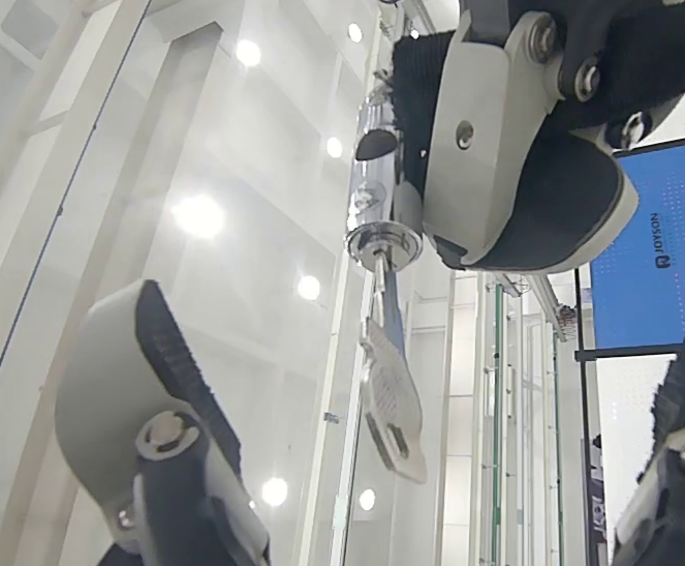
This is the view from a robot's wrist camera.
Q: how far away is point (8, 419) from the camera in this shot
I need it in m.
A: 2.681m
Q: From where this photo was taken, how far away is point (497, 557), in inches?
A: 190.7in
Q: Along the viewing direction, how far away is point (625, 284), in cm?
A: 262.6cm
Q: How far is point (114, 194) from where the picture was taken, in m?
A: 3.542m
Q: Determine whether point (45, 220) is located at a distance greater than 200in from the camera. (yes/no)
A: no
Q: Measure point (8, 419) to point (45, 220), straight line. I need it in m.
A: 1.041m
